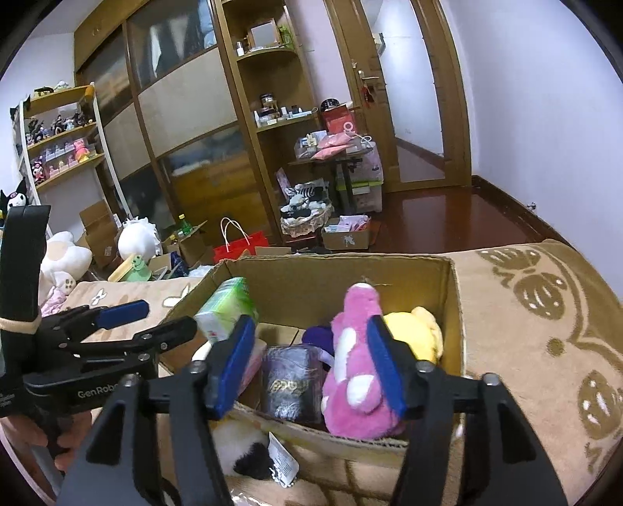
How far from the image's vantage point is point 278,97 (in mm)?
1182

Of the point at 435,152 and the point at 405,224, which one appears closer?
the point at 405,224

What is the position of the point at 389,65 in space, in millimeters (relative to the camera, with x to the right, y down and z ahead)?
(582, -1412, 1267)

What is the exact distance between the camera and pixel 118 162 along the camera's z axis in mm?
1229

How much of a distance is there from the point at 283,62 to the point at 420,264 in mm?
1456

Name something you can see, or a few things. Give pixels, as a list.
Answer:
- box (454, 296)

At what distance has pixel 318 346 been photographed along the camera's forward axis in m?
0.213

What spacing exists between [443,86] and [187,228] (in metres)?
1.996

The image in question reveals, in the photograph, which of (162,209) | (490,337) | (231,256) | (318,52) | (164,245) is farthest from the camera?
(162,209)

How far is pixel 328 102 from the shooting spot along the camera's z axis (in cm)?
135.8

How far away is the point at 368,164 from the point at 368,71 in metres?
0.783

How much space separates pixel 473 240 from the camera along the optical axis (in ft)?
3.602

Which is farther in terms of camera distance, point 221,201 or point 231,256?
point 221,201

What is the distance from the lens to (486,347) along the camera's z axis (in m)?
0.188

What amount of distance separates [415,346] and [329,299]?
101 millimetres

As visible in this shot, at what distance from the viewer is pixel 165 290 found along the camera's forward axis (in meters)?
0.458

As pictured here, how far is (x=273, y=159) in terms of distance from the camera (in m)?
1.266

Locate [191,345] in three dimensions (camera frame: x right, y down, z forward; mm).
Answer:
(-124, 91, 218)
